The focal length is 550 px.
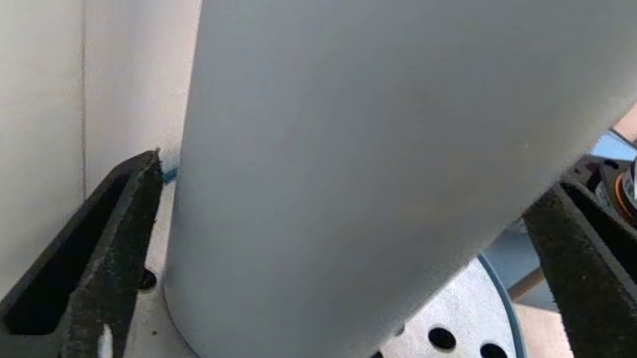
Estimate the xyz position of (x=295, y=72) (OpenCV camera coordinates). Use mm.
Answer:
(-3, -13, 69)

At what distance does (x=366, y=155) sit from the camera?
72 millimetres

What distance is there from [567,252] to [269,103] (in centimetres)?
6.6

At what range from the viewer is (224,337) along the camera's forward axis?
11.2 cm

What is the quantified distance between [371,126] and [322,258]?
27mm

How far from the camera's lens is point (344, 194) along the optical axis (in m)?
0.077

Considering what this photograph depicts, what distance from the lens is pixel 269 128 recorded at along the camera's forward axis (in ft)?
0.249

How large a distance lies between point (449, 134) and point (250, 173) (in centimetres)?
3.0

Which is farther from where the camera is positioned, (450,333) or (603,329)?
(450,333)

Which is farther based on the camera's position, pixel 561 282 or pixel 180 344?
pixel 180 344

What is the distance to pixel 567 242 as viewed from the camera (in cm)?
10.4

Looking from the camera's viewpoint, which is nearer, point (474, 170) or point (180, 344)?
point (474, 170)

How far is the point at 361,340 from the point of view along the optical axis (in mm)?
109

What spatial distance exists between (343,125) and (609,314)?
56 millimetres

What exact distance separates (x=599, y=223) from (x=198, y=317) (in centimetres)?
8.2

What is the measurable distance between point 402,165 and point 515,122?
0.015 m

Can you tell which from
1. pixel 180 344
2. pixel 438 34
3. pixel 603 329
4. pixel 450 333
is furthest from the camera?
pixel 450 333

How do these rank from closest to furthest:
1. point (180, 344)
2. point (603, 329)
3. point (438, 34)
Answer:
point (438, 34), point (603, 329), point (180, 344)

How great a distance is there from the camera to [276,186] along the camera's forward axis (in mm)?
81

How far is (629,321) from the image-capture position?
3.30 inches

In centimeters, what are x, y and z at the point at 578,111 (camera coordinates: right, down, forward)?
(3.1, -0.8, 6.7)

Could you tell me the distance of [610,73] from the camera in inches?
2.49

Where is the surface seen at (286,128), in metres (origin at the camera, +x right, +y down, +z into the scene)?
(-0.004, -0.007, 0.074)
